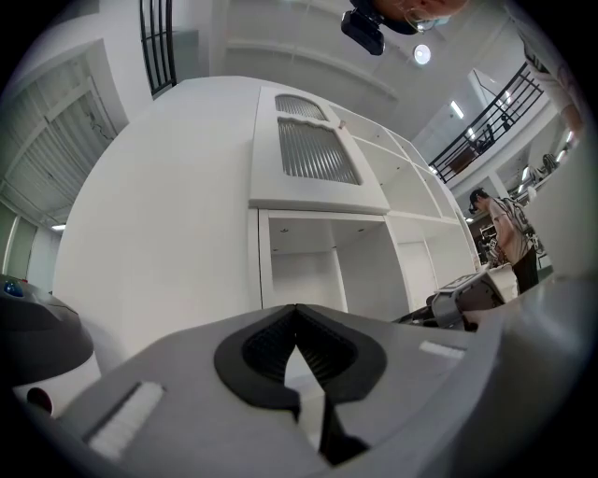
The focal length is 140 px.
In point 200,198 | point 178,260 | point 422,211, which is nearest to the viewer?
point 178,260

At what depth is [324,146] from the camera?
0.317 metres

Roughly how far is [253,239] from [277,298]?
274 mm

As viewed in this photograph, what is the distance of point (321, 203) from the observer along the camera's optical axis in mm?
233

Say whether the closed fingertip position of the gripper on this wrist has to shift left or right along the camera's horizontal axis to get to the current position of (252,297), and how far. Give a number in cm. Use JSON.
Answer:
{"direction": "left", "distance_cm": 6.5}

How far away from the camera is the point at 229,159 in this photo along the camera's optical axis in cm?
52.7

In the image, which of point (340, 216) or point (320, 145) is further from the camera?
point (320, 145)

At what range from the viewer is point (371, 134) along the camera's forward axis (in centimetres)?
68.5

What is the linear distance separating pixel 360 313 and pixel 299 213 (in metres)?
0.335

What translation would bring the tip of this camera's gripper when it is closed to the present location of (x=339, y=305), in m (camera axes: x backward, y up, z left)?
(-0.328, -0.179, -0.131)

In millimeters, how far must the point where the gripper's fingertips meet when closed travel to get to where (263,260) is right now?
96

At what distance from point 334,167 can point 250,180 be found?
18.5 centimetres

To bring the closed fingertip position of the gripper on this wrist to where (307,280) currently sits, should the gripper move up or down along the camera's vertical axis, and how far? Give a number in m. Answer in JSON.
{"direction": "down", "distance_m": 0.087}

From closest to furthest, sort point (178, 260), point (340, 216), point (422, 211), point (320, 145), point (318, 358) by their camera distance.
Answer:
1. point (318, 358)
2. point (340, 216)
3. point (320, 145)
4. point (178, 260)
5. point (422, 211)

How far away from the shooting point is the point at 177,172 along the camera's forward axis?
44.5 cm

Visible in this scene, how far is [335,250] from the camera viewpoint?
0.506 m

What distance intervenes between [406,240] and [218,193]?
857mm

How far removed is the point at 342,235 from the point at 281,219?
0.178 metres

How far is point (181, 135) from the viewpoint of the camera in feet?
1.736

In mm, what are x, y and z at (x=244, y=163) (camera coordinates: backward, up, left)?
(-534, 310, 228)

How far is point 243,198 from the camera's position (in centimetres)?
47.1

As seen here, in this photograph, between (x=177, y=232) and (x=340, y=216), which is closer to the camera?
(x=340, y=216)

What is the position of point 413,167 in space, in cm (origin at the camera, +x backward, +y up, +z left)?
(-51.3, 32.8, -53.9)

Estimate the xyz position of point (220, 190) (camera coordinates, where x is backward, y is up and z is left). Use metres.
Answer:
(-0.462, 0.169, 0.285)

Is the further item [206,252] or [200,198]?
[200,198]

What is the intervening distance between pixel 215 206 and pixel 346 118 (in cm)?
76.4

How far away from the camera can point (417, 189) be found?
0.514 m
